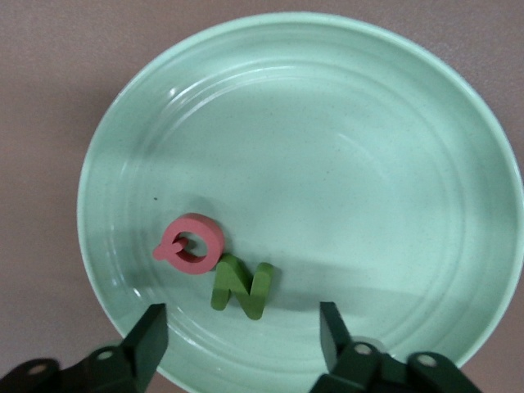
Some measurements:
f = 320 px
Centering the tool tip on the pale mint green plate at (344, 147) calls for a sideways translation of 5 centimeters right.
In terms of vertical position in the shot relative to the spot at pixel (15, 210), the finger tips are further down.
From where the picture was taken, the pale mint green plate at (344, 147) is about 15 centimeters away.
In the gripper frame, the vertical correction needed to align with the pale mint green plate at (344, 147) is 8 centimeters up.
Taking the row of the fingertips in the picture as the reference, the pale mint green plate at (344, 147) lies above it.
